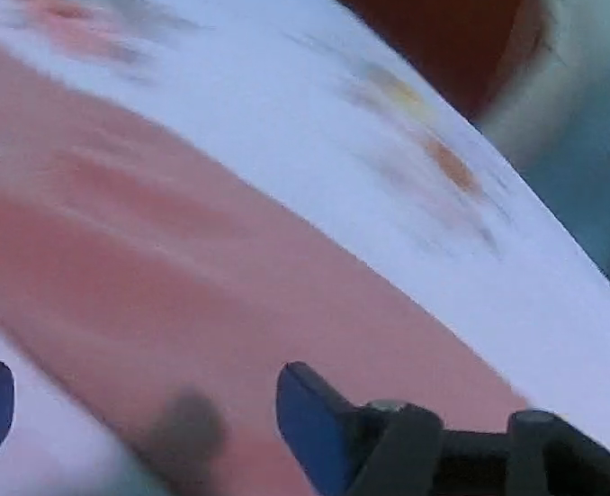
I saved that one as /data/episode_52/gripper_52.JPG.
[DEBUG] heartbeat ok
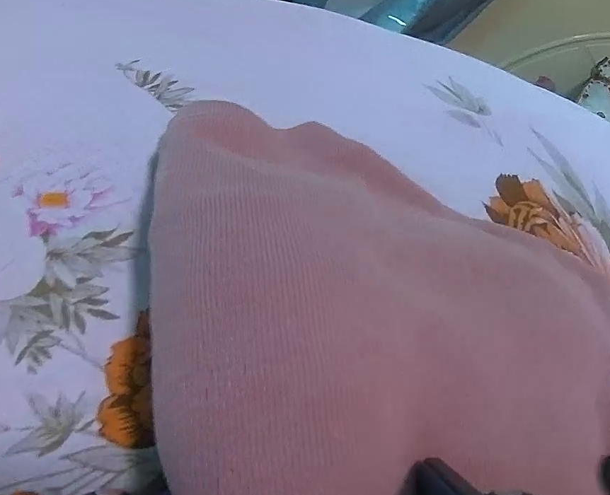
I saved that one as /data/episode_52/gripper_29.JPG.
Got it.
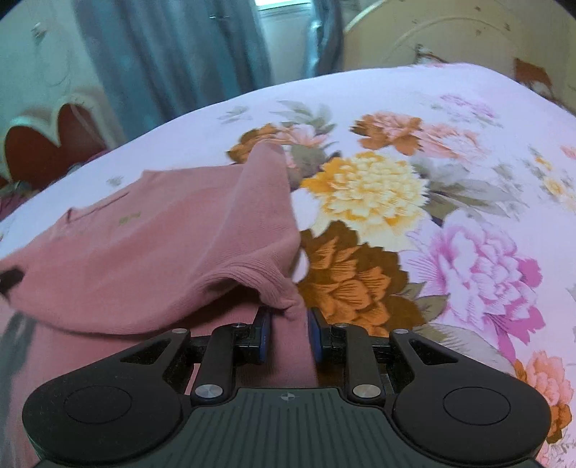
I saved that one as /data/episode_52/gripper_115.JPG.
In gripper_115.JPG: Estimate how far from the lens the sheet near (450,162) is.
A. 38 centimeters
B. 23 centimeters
B
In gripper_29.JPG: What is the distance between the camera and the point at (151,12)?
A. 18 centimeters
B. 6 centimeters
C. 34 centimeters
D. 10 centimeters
C
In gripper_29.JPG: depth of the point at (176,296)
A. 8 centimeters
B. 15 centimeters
B
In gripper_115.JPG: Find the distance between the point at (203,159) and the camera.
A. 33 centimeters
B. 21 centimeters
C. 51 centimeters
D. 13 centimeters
A
